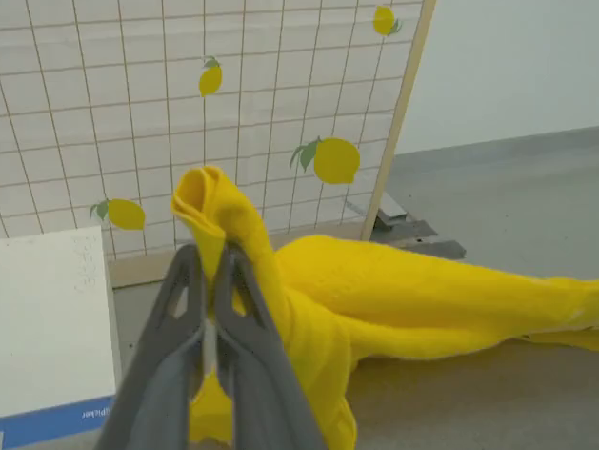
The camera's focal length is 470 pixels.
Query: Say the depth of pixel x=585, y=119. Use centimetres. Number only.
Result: 126
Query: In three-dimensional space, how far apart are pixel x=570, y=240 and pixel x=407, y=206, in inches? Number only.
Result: 12
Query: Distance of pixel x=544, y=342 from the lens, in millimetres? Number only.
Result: 330
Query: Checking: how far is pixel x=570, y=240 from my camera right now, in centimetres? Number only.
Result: 103
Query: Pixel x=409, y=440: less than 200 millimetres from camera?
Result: No.
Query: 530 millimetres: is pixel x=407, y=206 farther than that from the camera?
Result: Yes.
